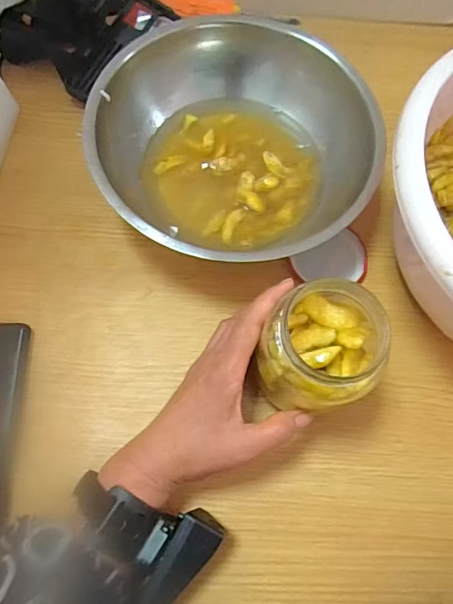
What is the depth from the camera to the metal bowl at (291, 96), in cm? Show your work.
Edge pixels: (81, 140), (385, 140)
Actual span across the line of sight ≈ 27.0 cm
Apparent span = 385 − 81 = 304 px
Focal length ≈ 470 px
Depth = focal length × actual span / apparent span = 470 × 27.0 / 304 = 41.7 cm
